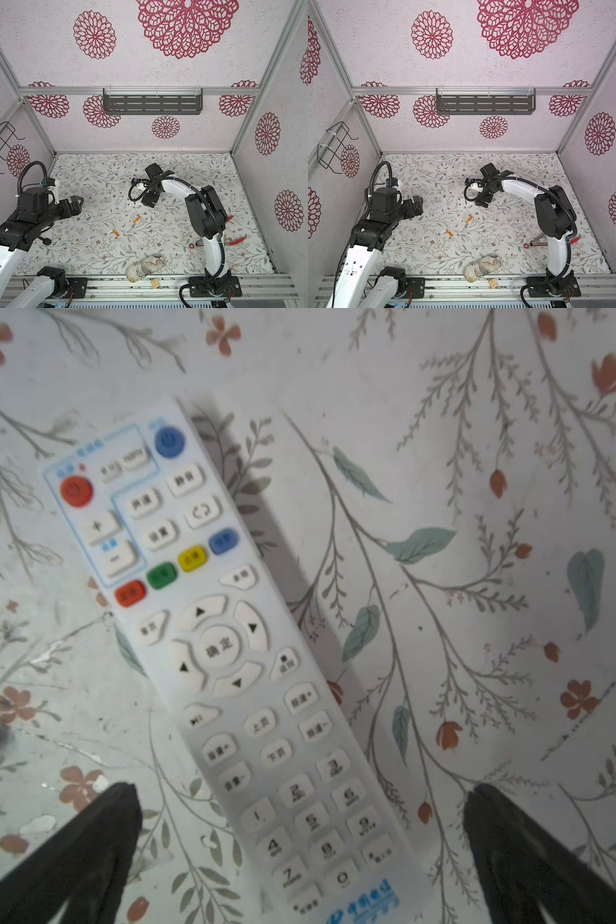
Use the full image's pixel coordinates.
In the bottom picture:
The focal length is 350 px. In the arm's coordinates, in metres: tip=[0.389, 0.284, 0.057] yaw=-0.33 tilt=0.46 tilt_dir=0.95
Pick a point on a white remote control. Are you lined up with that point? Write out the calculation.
White remote control: at (236, 650)
Spot straight below the gripper: (292, 771)
Gap right in the image ≈ -0.018 m
Gap up in the image ≈ 0.037 m
Image right, in the arm's axes = (cos(yaw), sin(yaw)) = (cos(-0.33), sin(-0.33)) = (0.946, -0.324)
Image up, in the arm's axes = (-sin(yaw), cos(yaw)) = (0.324, 0.946)
Move = gap right × image right + gap up × image up = -0.018 × (0.946, -0.324) + 0.037 × (0.324, 0.946) = (-0.005, 0.041) m
Target = tip + move = (0.389, 0.284) + (-0.005, 0.041) = (0.384, 0.325) m
Length of the move = √((-0.005)² + 0.041²) = 0.041 m
Lined up (within 0.02 m)? 0.041 ≥ 0.02, so no
